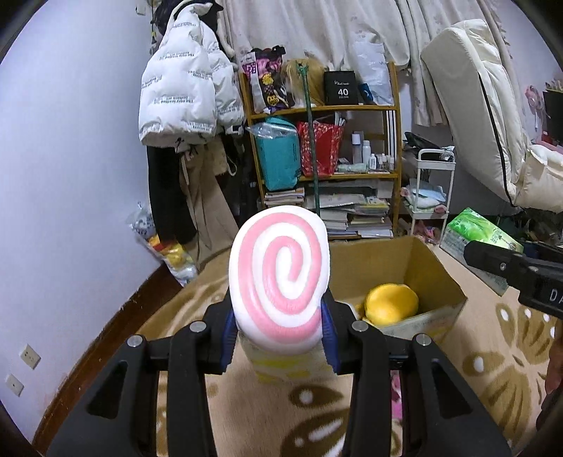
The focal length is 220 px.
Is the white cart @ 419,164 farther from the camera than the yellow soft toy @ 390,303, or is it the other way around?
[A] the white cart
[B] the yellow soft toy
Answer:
[A]
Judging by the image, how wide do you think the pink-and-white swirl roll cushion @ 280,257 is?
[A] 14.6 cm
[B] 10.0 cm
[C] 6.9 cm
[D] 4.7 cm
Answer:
[D]
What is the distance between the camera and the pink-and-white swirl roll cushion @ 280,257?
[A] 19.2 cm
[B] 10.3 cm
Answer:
[B]
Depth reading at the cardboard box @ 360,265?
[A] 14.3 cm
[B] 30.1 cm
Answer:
[B]
